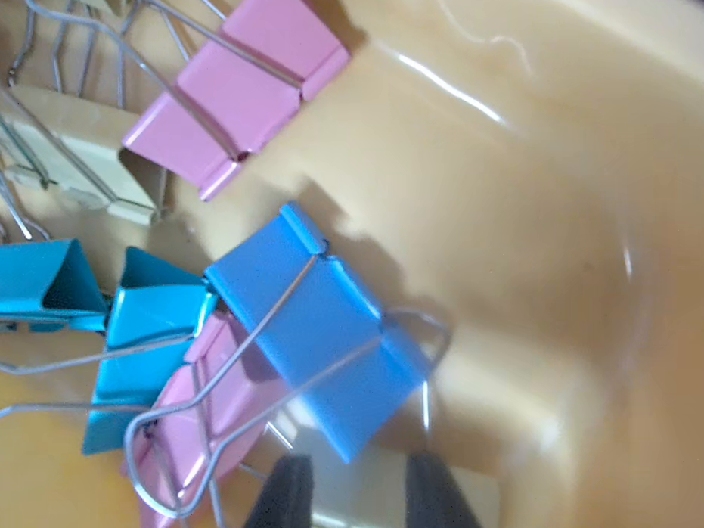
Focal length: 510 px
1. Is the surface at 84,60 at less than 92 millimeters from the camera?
Nope
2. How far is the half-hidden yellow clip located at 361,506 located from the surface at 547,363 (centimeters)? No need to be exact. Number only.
5
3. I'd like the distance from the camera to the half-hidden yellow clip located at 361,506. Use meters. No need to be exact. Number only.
0.12
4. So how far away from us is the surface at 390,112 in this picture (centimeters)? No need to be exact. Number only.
12
